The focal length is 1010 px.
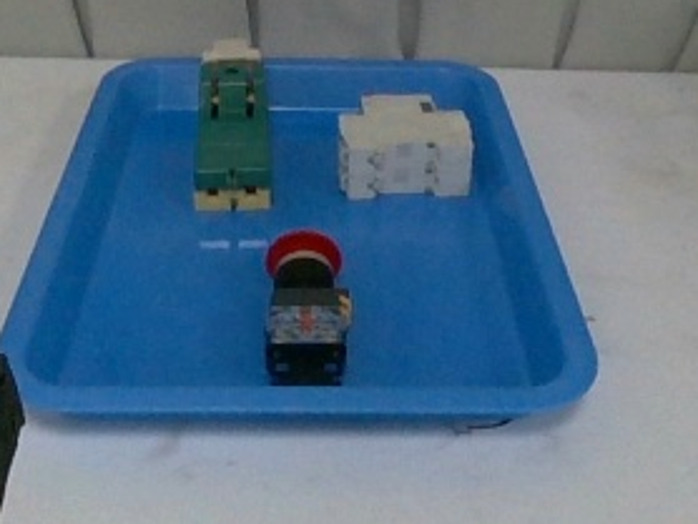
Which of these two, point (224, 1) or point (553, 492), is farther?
point (224, 1)

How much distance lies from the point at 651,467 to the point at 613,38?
38.1 centimetres

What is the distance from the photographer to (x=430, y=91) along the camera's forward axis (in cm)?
68.9

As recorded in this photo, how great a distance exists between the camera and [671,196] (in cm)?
61.9

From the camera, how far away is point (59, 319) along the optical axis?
482mm

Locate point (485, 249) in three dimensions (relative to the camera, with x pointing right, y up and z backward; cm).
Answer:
(7.6, 0.8, -56.8)

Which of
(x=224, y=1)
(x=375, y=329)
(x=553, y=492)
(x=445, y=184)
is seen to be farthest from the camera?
(x=224, y=1)

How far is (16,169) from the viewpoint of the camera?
618mm

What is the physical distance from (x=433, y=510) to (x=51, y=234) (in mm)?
234

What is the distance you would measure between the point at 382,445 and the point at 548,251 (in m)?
0.14

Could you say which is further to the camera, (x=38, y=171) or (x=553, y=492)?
(x=38, y=171)

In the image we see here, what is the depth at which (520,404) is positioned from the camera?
436 mm

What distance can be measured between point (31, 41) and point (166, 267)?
26.0 centimetres

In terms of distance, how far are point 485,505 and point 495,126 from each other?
270 mm

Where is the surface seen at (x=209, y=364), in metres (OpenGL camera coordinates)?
(-0.067, -0.049, -0.487)

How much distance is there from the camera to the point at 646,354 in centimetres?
50.4

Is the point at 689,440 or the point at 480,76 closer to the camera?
the point at 689,440

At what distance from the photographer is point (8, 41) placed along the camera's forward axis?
2.302 feet

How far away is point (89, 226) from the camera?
0.54m

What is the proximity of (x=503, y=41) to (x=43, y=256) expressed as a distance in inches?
14.90

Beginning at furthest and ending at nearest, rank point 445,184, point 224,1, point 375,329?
point 224,1 > point 445,184 > point 375,329

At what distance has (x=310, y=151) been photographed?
25.37 inches

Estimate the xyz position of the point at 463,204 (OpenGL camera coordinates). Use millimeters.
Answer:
(68, 35, -602)
